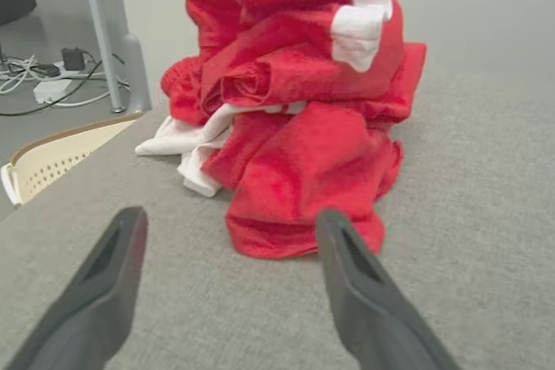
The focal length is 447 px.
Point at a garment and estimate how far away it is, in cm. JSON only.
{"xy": [301, 88], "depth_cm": 20.4}
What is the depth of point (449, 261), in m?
0.214
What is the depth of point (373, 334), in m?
0.073
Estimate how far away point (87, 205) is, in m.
0.278
